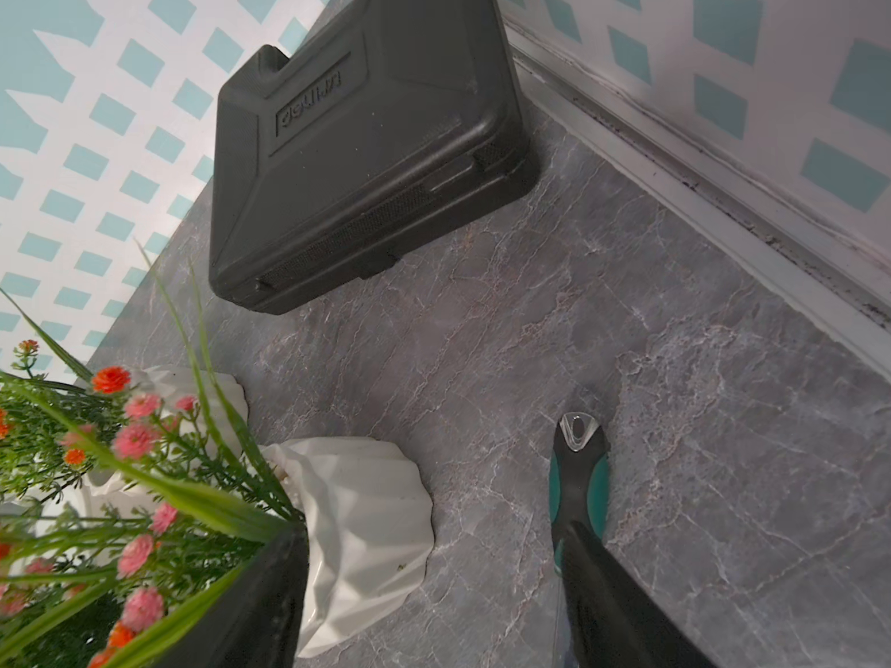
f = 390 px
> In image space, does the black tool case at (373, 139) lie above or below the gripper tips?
above
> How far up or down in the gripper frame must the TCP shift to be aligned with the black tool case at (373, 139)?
up: 3.2 inches
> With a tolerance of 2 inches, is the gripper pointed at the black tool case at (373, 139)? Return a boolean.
false
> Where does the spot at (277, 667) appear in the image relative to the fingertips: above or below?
below
